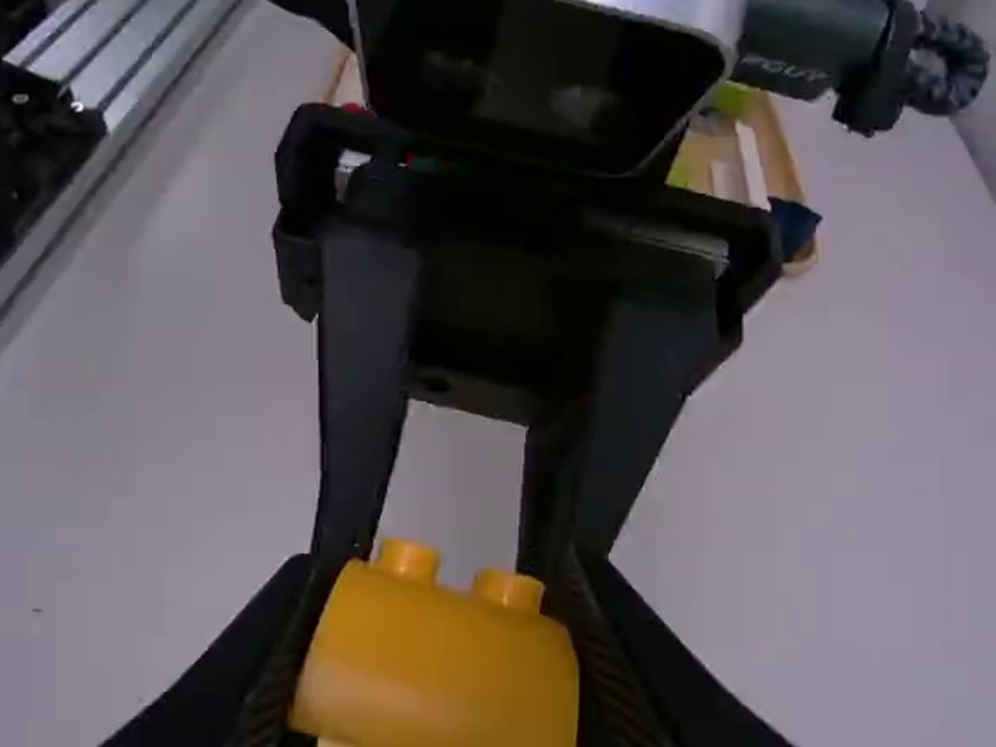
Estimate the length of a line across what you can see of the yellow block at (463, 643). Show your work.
Physical size ≈ 3.2 cm
Opposite edges: (310, 643), (571, 643)
Apparent size = 571 - 310 = 261 px
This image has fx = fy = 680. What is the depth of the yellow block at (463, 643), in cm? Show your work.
Distance from the camera = focal length * physical size / apparent size = 680 * 3.2 / 261 = 8.3 cm
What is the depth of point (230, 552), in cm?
33.1
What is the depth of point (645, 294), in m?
0.124
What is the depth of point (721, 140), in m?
0.551
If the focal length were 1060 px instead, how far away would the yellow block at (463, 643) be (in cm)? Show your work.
Distance from the camera = focal length * physical size / apparent size = 1060 * 3.2 / 261 = 13.0 cm
